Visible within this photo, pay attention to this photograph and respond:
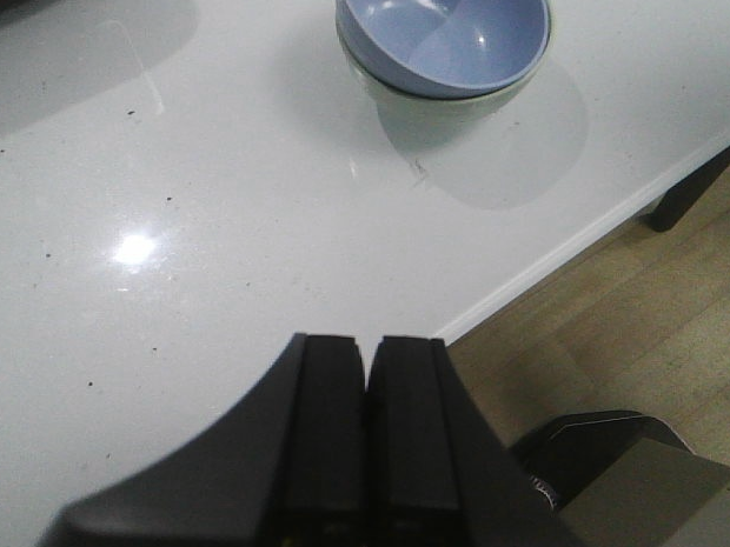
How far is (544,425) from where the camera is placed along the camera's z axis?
1052 mm

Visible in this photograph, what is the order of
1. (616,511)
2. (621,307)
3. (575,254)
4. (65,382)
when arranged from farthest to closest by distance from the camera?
(621,307), (616,511), (575,254), (65,382)

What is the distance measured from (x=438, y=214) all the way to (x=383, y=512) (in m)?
0.299

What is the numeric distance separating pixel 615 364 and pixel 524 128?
0.834 m

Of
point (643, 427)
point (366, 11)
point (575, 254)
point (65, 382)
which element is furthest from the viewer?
point (643, 427)

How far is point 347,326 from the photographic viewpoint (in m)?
0.337

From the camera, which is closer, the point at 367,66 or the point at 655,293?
the point at 367,66

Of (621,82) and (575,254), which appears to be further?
(621,82)

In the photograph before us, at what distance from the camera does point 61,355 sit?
33.2 cm

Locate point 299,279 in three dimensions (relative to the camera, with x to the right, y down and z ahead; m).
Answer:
(-0.039, 0.003, 0.348)

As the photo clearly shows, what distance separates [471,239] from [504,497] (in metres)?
0.291

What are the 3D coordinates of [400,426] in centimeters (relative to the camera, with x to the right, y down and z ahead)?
(0.5, 2.3, 8.7)

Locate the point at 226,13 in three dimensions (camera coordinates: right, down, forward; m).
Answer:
(-0.103, -0.195, 0.427)

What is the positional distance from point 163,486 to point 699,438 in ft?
3.887

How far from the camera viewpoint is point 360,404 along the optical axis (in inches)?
3.72

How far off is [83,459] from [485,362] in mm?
870

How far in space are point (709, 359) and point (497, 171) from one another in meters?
0.937

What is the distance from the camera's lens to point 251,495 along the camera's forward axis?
2.65 inches

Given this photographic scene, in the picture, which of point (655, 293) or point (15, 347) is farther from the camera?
point (655, 293)

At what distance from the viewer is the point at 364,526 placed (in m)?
0.074

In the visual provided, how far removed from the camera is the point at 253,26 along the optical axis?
1.385ft

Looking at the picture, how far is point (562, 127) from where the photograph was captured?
1.266 ft

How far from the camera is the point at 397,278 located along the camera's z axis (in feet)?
1.140
